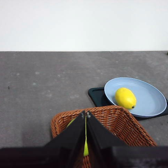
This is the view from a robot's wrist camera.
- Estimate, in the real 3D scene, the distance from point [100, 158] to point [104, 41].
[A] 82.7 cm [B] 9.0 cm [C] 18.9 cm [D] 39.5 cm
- A
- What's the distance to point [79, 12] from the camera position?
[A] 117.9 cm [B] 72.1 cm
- B
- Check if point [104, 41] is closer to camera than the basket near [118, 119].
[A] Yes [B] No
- B
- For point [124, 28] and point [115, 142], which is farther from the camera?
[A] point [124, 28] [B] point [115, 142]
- A
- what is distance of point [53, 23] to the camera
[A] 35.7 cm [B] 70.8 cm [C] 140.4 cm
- B
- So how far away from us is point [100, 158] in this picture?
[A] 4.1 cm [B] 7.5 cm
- B
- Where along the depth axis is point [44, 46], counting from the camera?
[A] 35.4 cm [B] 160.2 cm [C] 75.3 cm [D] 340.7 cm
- C
